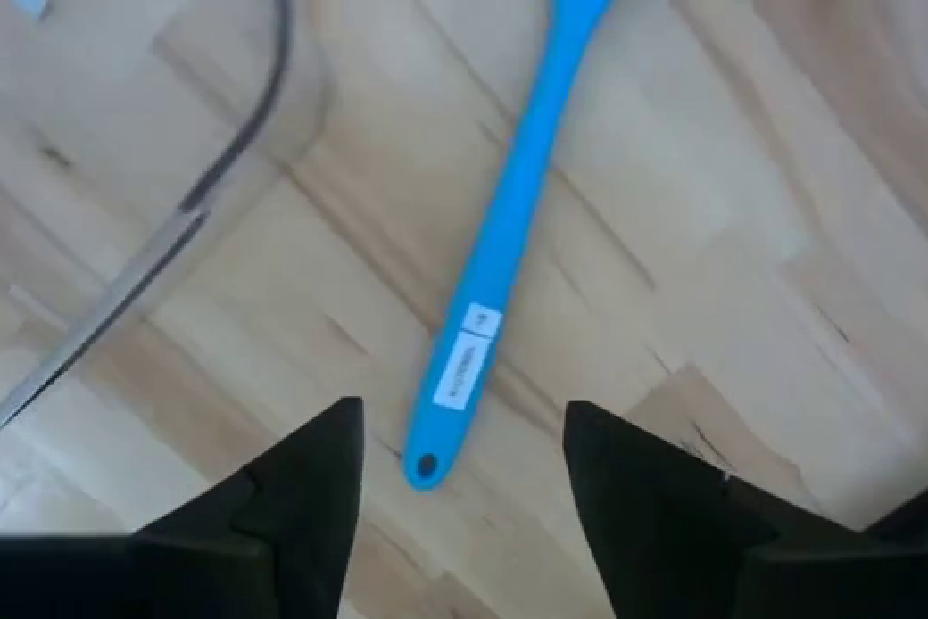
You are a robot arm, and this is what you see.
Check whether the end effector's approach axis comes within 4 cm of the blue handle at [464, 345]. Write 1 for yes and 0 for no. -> 1
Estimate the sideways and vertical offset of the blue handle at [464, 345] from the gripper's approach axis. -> 0.8 cm to the right, 2.5 cm down
